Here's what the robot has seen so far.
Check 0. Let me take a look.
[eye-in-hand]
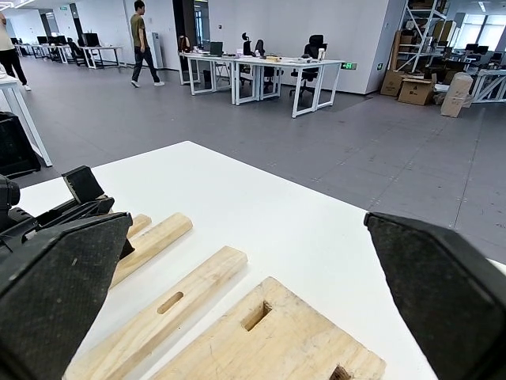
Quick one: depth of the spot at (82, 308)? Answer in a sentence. The depth of the spot at (82, 308) is 2.8 inches.
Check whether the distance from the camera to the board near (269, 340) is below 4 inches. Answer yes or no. no
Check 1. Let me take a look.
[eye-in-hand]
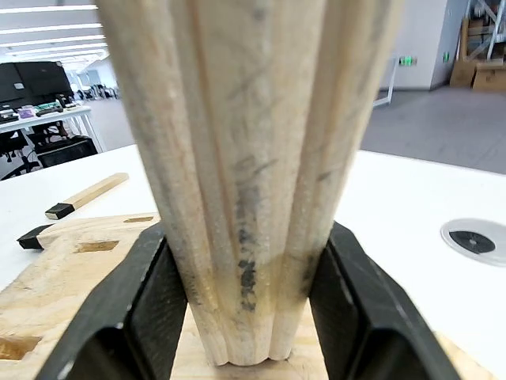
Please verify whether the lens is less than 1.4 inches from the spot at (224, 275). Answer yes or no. no
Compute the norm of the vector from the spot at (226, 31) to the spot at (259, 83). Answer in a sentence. From the spot at (226, 31) to the spot at (259, 83) it is 0.7 inches.
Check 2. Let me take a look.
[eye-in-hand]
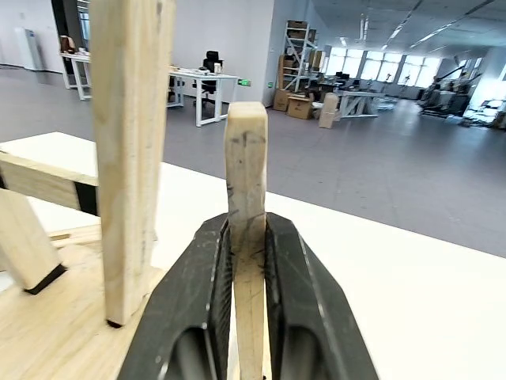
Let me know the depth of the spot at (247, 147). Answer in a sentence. The spot at (247, 147) sits 3.0 inches from the camera.
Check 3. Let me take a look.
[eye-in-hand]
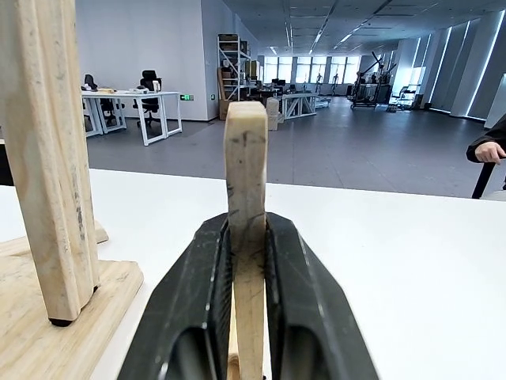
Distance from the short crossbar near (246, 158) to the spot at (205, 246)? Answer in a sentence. distance from the spot at (205, 246) to the short crossbar near (246, 158) is roughly 1.2 inches
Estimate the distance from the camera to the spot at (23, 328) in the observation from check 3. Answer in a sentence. Seen from the camera, the spot at (23, 328) in the observation from check 3 lies at a depth of 6.8 inches.
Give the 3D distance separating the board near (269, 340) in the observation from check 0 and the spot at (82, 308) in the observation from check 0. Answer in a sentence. Taking depth into account, the board near (269, 340) in the observation from check 0 and the spot at (82, 308) in the observation from check 0 are 6.8 inches apart.
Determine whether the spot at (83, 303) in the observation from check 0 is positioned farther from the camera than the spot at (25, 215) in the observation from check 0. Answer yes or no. no
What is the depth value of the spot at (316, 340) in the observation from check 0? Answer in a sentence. The depth of the spot at (316, 340) in the observation from check 0 is 8.3 inches.
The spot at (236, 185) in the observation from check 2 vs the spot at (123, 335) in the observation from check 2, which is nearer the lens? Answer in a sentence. For the spot at (236, 185) in the observation from check 2 versus the spot at (123, 335) in the observation from check 2, closer to the camera is the spot at (236, 185) in the observation from check 2.
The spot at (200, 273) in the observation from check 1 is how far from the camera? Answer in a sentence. The distance from the camera to the spot at (200, 273) in the observation from check 1 is 2.7 inches.
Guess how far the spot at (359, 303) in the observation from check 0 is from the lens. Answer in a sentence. The z-distance from the camera to the spot at (359, 303) in the observation from check 0 is 10.7 inches.
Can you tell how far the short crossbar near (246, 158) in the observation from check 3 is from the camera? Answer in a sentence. The short crossbar near (246, 158) in the observation from check 3 appears at a camera distance of 2.9 inches.
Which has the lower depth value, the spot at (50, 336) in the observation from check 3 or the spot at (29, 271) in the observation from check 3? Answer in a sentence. The nearer to the camera, of the spot at (50, 336) in the observation from check 3 and the spot at (29, 271) in the observation from check 3, is the spot at (50, 336) in the observation from check 3.
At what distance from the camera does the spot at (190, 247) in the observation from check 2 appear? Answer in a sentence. The spot at (190, 247) in the observation from check 2 lies at roughly 3.1 inches from the camera.
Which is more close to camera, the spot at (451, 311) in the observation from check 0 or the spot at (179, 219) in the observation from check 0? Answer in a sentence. Of the spot at (451, 311) in the observation from check 0 and the spot at (179, 219) in the observation from check 0, nearest the camera position is the spot at (451, 311) in the observation from check 0.
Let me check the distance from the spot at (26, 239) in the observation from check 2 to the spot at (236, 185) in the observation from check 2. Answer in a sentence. From the spot at (26, 239) in the observation from check 2 to the spot at (236, 185) in the observation from check 2 it is 9.3 inches.
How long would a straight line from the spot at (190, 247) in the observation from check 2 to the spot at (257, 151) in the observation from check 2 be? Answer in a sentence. A string stretched from the spot at (190, 247) in the observation from check 2 to the spot at (257, 151) in the observation from check 2 would measure 1.5 inches.
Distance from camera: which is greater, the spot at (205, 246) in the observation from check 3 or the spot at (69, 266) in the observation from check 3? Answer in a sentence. Ranking the spot at (205, 246) in the observation from check 3 and the spot at (69, 266) in the observation from check 3 by depth, the farther comes out as the spot at (69, 266) in the observation from check 3.
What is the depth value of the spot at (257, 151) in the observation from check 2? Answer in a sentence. Seen from the camera, the spot at (257, 151) in the observation from check 2 lies at a depth of 3.0 inches.
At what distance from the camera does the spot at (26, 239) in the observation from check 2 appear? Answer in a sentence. The distance between the lens and the spot at (26, 239) in the observation from check 2 is 8.3 inches.
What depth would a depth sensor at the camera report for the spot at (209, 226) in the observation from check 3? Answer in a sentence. The spot at (209, 226) in the observation from check 3 is at a depth of 3.3 inches.
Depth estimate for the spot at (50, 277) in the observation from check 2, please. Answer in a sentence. The range from the camera to the spot at (50, 277) in the observation from check 2 is 9.3 inches.
